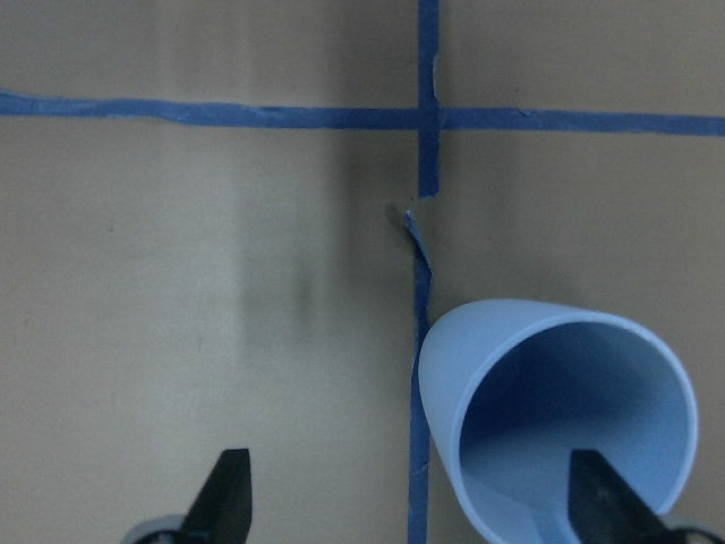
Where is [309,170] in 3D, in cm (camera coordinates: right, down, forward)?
(-2.6, -4.9, 24.6)

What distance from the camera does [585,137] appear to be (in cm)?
25.9

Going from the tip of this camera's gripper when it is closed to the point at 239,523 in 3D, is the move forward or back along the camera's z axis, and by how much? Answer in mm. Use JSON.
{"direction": "back", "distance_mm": 27}

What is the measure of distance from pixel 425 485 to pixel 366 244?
126 mm

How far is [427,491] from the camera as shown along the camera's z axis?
0.27 m

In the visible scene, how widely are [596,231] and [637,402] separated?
0.345ft

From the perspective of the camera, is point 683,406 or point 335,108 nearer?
point 683,406

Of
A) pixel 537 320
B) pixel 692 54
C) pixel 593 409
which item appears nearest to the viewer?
pixel 537 320

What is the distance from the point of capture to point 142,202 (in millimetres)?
240

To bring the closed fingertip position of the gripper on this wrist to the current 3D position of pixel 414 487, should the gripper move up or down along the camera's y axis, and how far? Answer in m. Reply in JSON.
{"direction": "down", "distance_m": 0.051}

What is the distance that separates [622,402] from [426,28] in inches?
7.20

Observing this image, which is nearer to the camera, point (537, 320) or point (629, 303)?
point (537, 320)

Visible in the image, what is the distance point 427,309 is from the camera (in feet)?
0.85

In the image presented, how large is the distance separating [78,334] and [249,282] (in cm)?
8.2

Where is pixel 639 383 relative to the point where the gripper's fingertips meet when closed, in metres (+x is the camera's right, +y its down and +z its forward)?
(0.082, -0.020, 0.021)

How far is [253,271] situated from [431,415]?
0.11 meters

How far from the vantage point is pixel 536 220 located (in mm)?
260

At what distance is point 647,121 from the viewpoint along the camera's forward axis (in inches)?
10.28

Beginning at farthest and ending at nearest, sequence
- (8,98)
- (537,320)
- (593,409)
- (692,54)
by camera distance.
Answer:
(692,54)
(8,98)
(593,409)
(537,320)

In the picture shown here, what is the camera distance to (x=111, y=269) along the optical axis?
241 millimetres

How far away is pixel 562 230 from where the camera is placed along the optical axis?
0.859ft

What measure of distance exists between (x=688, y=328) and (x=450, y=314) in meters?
0.13

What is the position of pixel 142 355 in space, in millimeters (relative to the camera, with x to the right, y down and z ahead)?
(-105, 38, 246)

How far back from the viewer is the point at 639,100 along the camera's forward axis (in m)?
0.26

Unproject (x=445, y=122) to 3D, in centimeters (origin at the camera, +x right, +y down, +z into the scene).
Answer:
(3.8, -7.2, 25.1)

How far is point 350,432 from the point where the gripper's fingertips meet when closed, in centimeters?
10.4

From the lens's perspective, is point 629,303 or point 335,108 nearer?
point 335,108
